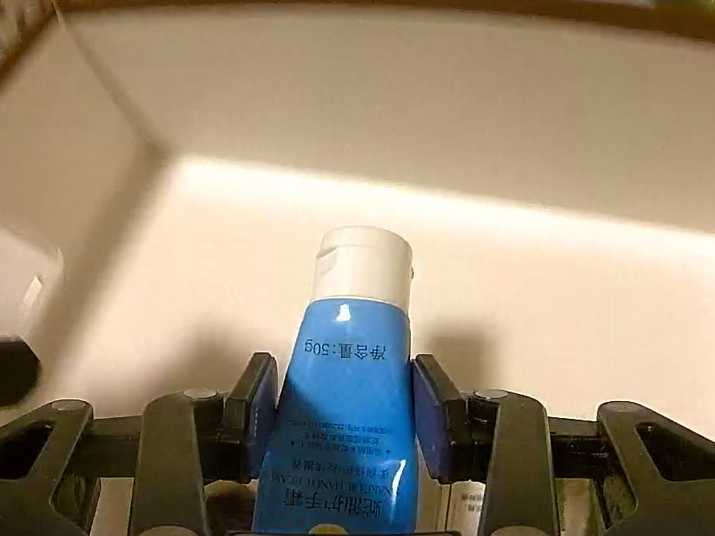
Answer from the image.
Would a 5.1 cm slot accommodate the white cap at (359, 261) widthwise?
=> yep
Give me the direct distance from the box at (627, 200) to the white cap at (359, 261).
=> 14.4 cm
